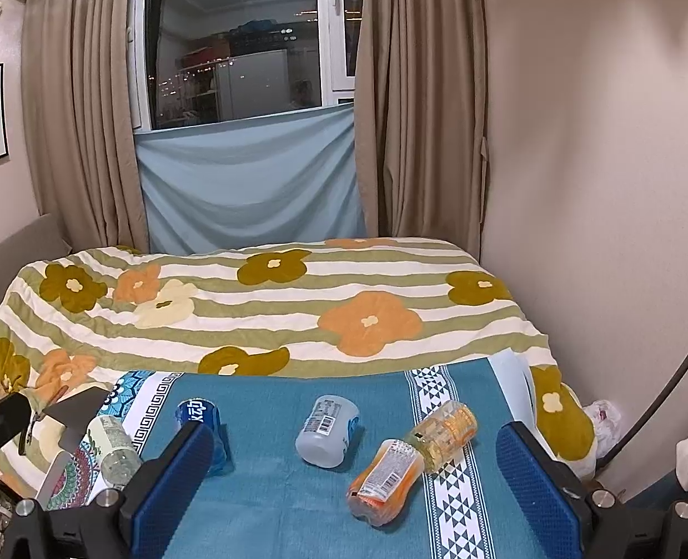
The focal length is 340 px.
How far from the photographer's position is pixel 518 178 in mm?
1143

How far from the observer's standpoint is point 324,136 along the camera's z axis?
1.519 m

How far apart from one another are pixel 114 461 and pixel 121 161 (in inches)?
59.39

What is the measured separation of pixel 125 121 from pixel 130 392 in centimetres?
137.6

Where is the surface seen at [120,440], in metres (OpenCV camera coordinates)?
(-0.301, 0.200, 0.343)

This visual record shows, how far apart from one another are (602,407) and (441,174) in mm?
1198

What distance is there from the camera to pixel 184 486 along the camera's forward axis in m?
0.078

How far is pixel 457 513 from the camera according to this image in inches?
11.89

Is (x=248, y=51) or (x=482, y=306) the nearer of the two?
(x=482, y=306)

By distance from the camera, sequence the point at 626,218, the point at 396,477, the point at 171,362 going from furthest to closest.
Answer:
1. the point at 171,362
2. the point at 626,218
3. the point at 396,477

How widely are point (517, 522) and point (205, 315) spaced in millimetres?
995

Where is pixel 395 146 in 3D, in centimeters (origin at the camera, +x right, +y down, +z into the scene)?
(22.3, -59.6, 143.0)

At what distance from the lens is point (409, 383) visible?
498 millimetres

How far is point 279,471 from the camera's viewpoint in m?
0.371

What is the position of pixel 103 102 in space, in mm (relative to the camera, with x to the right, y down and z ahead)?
(-1079, -856, 1105)

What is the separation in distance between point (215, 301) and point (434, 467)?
926 mm

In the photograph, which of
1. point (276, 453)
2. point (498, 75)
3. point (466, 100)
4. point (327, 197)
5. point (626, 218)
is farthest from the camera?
point (327, 197)

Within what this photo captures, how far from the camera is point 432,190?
1516 mm

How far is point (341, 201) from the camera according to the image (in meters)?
1.676

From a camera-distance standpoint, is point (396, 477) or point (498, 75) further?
point (498, 75)

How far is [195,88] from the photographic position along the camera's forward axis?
1.385m

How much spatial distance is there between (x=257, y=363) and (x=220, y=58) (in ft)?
4.812
